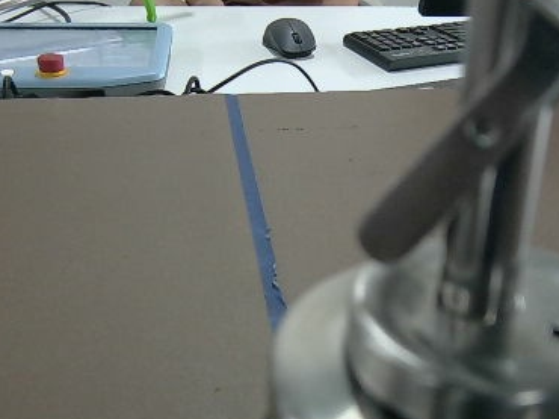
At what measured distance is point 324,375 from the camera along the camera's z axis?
6.54 inches

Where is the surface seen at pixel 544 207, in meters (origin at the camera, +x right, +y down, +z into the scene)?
(0.175, -0.001, 0.448)

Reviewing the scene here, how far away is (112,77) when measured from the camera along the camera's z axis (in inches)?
33.13

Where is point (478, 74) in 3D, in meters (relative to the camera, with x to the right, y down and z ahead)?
(0.042, -0.028, 0.144)

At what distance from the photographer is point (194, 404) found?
29.9cm

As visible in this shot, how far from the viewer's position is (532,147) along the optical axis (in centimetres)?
14.4

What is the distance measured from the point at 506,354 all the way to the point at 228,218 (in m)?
0.297

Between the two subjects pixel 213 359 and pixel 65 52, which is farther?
pixel 65 52

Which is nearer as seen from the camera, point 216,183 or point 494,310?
point 494,310

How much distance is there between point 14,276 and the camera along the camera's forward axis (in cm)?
37.9

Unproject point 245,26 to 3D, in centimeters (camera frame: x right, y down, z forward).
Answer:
(-5.4, -29.8, 115.5)

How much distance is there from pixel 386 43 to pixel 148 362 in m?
0.811

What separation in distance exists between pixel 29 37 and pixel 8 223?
62.6cm

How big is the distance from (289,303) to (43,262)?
13.7 centimetres

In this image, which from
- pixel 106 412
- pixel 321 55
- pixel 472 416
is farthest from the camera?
pixel 321 55

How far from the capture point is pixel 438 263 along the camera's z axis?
0.546 ft

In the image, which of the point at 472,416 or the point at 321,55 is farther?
the point at 321,55

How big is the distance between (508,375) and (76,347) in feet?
0.779

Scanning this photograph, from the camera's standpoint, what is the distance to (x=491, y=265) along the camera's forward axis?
0.151 m

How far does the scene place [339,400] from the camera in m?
0.160

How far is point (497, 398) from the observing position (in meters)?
0.139

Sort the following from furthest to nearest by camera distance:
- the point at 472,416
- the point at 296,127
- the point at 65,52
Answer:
the point at 65,52 → the point at 296,127 → the point at 472,416

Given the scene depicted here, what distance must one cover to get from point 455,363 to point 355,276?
4.4 centimetres
